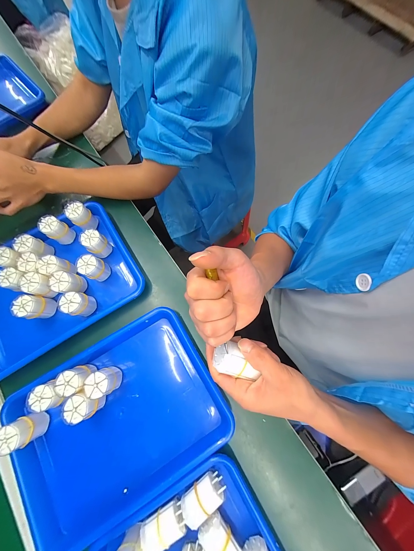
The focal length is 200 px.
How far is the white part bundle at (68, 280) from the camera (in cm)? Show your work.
Endpoints: (48, 282), (87, 282)
True size ≈ 7.3 cm
Size in the image = 87 − 48 = 39 px
Distance = focal length × true size ÷ size in the image = 200 × 7.3 ÷ 39 = 37.4 cm
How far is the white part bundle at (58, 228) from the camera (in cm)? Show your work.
Endpoints: (39, 219), (73, 241)
True size ≈ 8.4 cm
Size in the image = √((73 − 39)² + (241 − 219)²) = 40 px
Distance = focal length × true size ÷ size in the image = 200 × 8.4 ÷ 40 = 42.0 cm
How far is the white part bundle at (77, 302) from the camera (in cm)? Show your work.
Endpoints: (58, 301), (97, 307)
True size ≈ 7.2 cm
Size in the image = √((97 − 58)² + (307 − 301)²) = 39 px
Distance = focal length × true size ÷ size in the image = 200 × 7.2 ÷ 39 = 36.9 cm
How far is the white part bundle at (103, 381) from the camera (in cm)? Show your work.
Endpoints: (83, 391), (122, 374)
True size ≈ 7.2 cm
Size in the image = √((122 − 83)² + (391 − 374)²) = 43 px
Distance = focal length × true size ÷ size in the image = 200 × 7.2 ÷ 43 = 33.5 cm
